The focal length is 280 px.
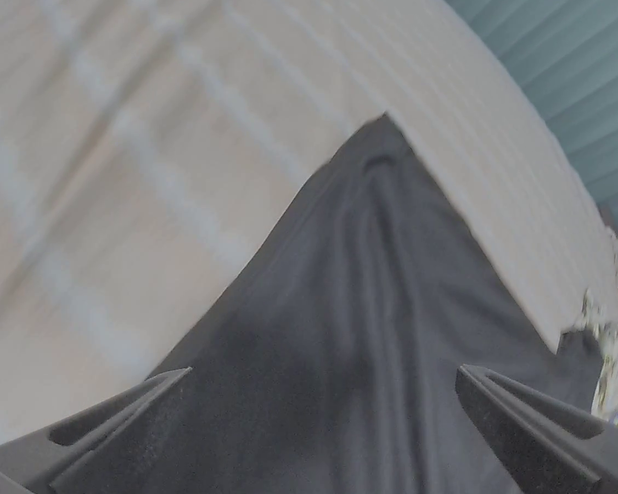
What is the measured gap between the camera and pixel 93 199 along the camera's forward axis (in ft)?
0.42

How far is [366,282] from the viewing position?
18.0 cm

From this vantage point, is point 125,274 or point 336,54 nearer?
point 125,274

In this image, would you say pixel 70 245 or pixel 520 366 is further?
pixel 520 366

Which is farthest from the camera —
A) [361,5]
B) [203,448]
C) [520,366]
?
[361,5]

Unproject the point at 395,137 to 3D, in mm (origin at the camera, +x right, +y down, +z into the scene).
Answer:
(81, -103, 249)

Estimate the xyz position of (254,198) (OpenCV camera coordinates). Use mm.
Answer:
(-34, -29, 173)

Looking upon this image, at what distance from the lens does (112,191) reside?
0.13 metres

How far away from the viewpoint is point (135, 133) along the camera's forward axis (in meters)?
0.15

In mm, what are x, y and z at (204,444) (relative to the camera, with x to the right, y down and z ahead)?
(-48, 91, 112)

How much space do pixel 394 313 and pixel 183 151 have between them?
0.17m

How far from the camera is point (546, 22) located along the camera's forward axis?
762 millimetres

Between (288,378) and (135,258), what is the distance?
0.323 feet

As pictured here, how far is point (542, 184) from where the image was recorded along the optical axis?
0.49 meters

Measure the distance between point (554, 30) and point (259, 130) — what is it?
1.49m

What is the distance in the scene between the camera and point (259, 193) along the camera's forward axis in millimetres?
176

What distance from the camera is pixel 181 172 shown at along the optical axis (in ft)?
0.51

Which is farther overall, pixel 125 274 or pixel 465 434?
pixel 465 434

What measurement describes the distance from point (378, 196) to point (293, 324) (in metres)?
0.12

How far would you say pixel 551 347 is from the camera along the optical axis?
0.30 meters

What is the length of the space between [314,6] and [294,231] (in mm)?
312

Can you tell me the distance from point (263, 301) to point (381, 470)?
0.13 meters

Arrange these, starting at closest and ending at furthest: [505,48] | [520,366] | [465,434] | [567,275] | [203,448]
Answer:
1. [203,448]
2. [465,434]
3. [520,366]
4. [567,275]
5. [505,48]
